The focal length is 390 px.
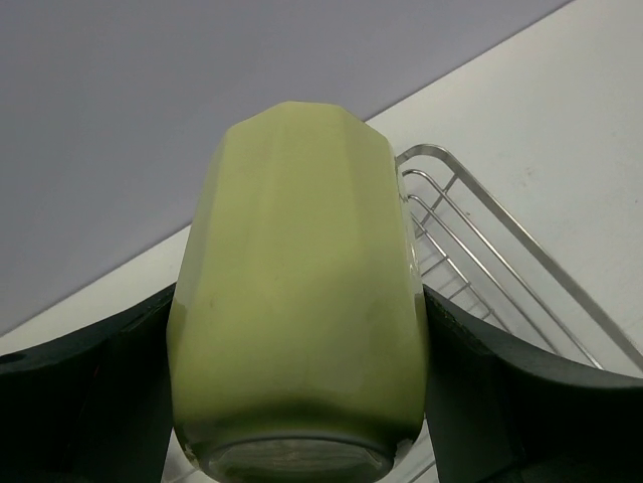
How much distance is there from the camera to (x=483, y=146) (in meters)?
0.413

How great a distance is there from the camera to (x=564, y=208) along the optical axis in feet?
1.271

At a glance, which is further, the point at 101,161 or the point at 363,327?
the point at 101,161

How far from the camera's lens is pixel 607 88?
43.1 centimetres

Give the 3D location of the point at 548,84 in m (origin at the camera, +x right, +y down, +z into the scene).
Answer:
(0.255, -0.179, 0.435)

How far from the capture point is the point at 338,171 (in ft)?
0.375

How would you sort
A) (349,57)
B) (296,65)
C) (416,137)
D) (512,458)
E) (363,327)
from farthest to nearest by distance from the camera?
1. (416,137)
2. (349,57)
3. (296,65)
4. (363,327)
5. (512,458)

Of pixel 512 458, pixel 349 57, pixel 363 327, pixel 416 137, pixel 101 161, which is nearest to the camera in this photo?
pixel 512 458

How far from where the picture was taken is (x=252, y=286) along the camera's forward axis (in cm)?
9.4

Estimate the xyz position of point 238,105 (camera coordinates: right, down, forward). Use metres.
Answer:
(-0.062, -0.106, 0.299)

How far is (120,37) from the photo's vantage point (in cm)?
20.6

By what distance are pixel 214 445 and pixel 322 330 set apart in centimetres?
3.4

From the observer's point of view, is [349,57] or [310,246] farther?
[349,57]

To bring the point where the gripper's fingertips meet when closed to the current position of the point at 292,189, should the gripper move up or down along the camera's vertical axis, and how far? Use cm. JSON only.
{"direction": "up", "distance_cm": 3.3}

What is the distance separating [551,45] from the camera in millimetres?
451

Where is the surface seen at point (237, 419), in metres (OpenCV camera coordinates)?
(-0.017, 0.037, 0.083)

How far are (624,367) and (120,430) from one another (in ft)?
1.322

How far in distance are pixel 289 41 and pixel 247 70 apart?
36 mm

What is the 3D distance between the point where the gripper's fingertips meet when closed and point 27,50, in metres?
0.178

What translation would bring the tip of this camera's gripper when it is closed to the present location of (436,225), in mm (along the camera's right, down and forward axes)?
(121, -36, 238)

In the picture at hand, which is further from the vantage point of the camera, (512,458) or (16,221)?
(16,221)

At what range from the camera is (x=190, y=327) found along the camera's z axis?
95 millimetres

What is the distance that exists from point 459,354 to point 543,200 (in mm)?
356

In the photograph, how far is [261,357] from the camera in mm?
86

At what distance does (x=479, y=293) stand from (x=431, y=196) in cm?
10.5

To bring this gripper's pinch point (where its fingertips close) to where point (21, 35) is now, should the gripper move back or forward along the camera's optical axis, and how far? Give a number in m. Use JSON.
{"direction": "forward", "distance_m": 0.031}
